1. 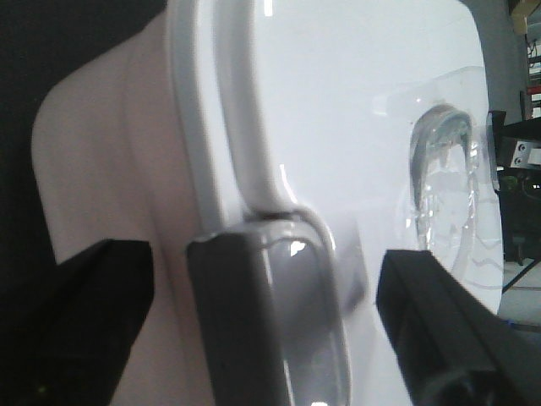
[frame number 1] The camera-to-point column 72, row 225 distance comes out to 0.152 meters.
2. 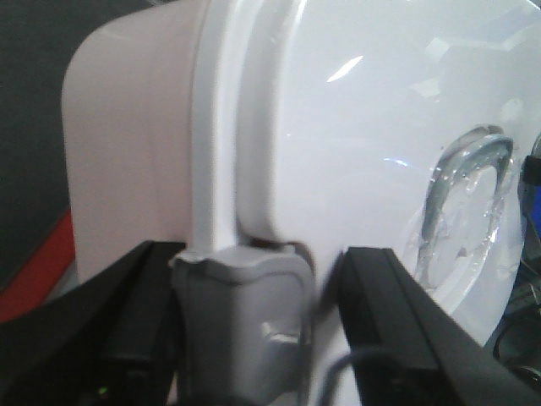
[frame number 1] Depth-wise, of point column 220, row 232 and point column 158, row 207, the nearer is point column 220, row 232.
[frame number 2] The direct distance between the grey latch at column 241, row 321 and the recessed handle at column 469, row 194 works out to 0.138 meters.
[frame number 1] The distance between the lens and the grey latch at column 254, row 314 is 0.082 meters.
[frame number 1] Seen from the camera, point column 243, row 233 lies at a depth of 0.080 meters.
